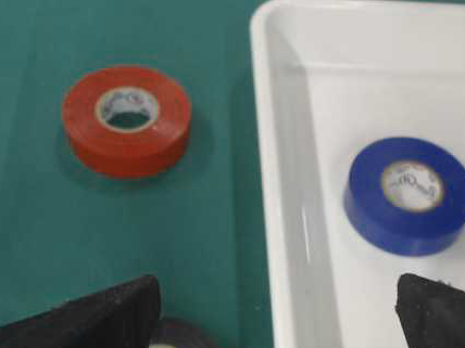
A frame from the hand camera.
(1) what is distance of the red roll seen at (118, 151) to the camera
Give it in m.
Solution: 0.385 m
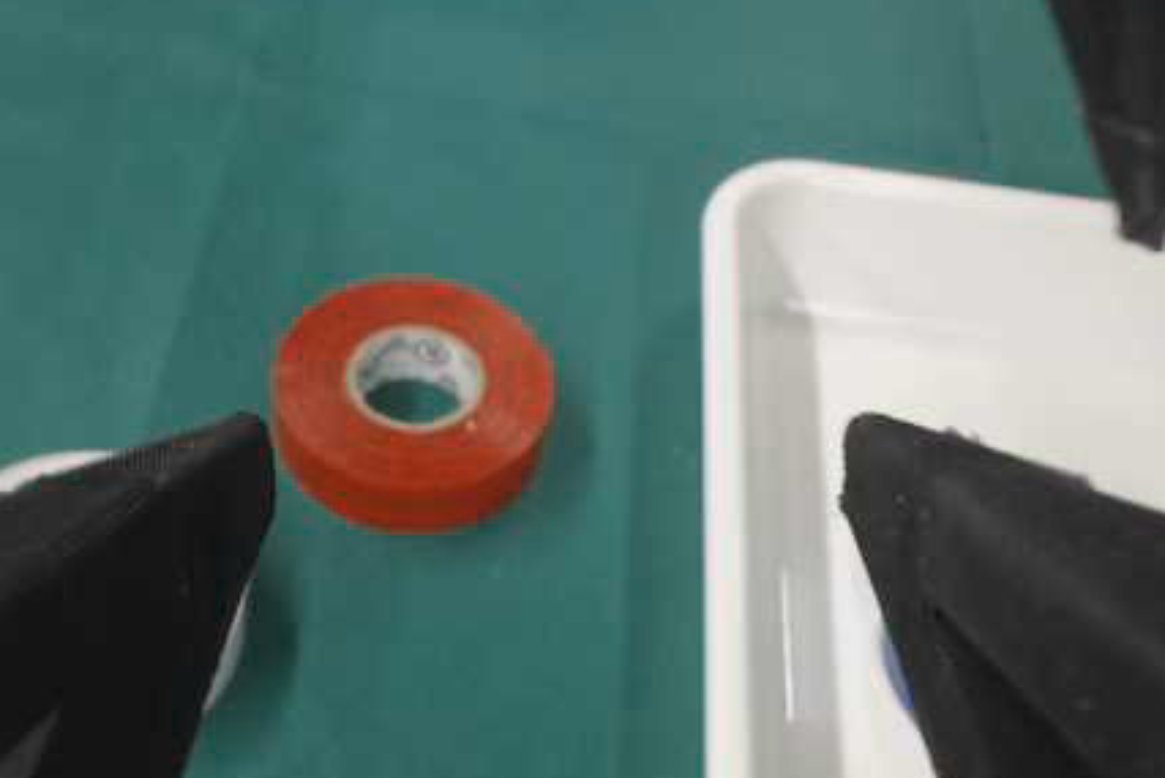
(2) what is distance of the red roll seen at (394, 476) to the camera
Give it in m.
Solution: 0.435 m
